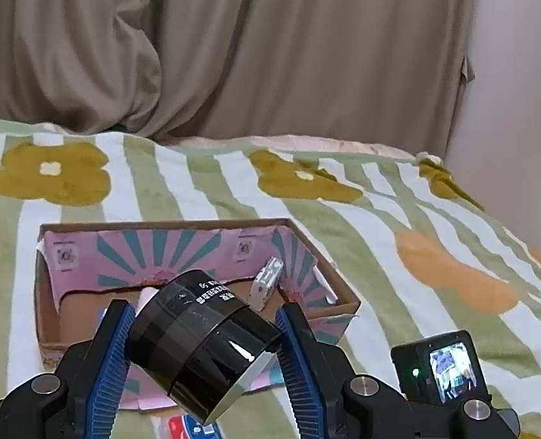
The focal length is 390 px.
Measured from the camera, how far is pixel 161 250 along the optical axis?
0.457 m

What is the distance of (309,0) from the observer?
1.060 meters

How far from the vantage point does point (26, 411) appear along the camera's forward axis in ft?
0.193

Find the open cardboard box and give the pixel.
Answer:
(53, 326)

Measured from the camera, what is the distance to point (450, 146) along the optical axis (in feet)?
4.422

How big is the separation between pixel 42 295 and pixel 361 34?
1.177 meters

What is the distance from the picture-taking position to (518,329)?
1.741ft

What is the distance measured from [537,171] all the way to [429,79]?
528mm

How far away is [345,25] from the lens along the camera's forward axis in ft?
3.673

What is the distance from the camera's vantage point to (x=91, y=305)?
0.424 meters

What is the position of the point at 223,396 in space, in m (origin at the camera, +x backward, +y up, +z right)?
(-0.088, -0.043, -0.010)

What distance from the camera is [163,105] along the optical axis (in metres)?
0.968

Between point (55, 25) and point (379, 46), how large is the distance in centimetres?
97.6

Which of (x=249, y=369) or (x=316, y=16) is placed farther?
(x=316, y=16)

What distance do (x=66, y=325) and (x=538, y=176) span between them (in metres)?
1.282

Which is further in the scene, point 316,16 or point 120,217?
point 316,16

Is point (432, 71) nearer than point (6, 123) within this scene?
No

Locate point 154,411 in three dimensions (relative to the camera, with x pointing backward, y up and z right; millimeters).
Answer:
(-344, -192, -109)

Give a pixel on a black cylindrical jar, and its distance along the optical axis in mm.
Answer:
(200,352), 89 mm
